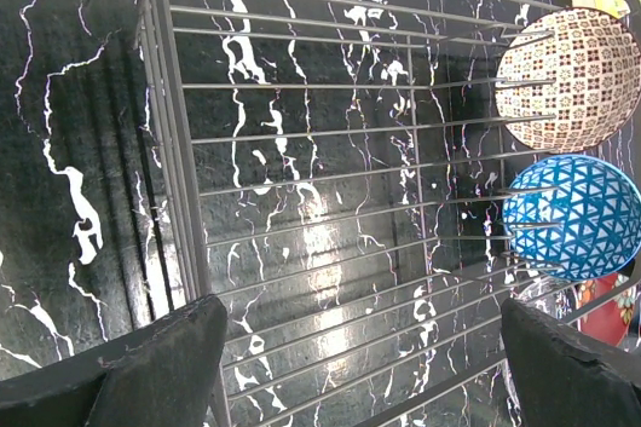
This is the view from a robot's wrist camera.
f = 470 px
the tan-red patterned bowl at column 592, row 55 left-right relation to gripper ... right
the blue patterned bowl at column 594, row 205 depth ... 0.393 meters
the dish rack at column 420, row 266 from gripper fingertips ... 0.270 meters
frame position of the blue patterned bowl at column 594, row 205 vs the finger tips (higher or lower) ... higher
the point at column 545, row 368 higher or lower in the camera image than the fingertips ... lower
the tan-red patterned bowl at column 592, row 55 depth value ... 0.379 meters
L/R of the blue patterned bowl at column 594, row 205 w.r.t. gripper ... right
